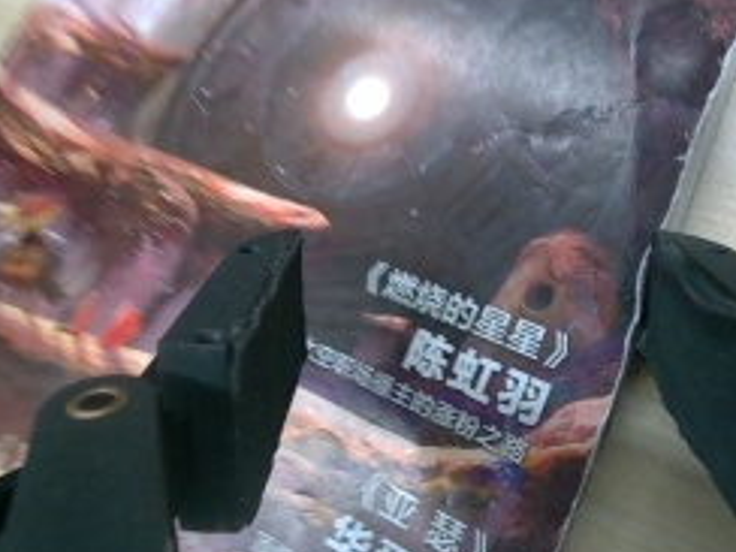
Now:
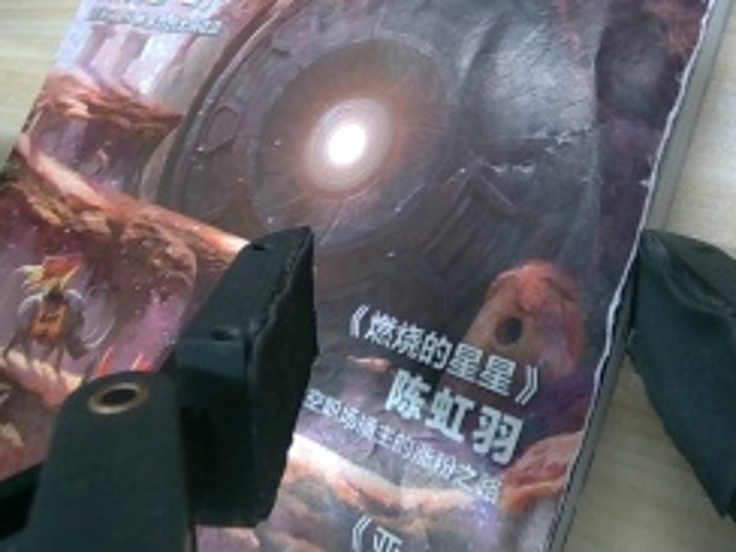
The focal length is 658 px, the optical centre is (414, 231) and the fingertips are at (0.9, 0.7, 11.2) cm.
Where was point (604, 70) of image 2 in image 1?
[644, 51]
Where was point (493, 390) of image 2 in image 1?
[522, 354]
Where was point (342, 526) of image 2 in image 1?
[352, 484]
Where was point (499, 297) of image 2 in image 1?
[529, 263]
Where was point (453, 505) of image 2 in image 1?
[475, 465]
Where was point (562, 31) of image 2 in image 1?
[602, 10]
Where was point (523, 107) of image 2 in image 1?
[560, 78]
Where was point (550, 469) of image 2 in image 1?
[578, 431]
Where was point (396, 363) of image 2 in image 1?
[417, 322]
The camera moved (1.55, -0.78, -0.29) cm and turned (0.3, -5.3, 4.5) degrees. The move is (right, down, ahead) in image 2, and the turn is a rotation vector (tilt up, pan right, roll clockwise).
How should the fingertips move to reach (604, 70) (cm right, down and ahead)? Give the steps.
Match in image 1: (644, 51)
Lens distortion: small
Corrected for the turn = (644, 51) rotated by (-0.3, 5.3, -4.5) degrees = (699, 28)
Disparity in x = 699 - 604 = 95 px
Pixels from centre = 699 - 414 = 285 px
Depth = (focal length * move right - pixels from centre * move ahead) / disparity = (658 * 1.55 - 285 * (-0.29)) / 95 = (1019.9 - (-82.65)) / 95 = 1102.55 / 95 = 11.6 cm
Right of the camera = (x - centre x) * depth / focal length = (604 - 414) * 11.6 / 658 = 3.3 cm
Down from the camera = (y - centre y) * depth / focal length = (70 - 231) * 11.6 / 658 = -2.8 cm
From the fingertips = (right, down, depth) - fingertips = (3.3, -2.8, 11.6) - (0.9, 0.7, 11.2) = (2.4, -3.5, 0.4) cm
Between the fingers? no
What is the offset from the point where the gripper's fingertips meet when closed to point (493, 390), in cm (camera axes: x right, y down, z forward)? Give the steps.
Match in image 1: (522, 354)
Lens distortion: small
Corrected for the turn = (522, 354) rotated by (-0.3, 5.3, -4.5) degrees = (595, 349)
Disparity in x = 595 - 493 = 102 px
Pixels from centre = 595 - 414 = 181 px
Depth = (focal length * move right - pixels from centre * move ahead) / disparity = (658 * 1.55 - 181 * (-0.29)) / 102 = (1019.9 - (-52.49)) / 102 = 1072.39 / 102 = 10.5 cm
Right of the camera = (x - centre x) * depth / focal length = (493 - 414) * 10.5 / 658 = 1.3 cm
Down from the camera = (y - centre y) * depth / focal length = (390 - 231) * 10.5 / 658 = 2.5 cm
From the fingertips = (right, down, depth) - fingertips = (1.3, 2.5, 10.5) - (0.9, 0.7, 11.2) = (0.4, 1.8, -0.7) cm
Between the fingers? maybe
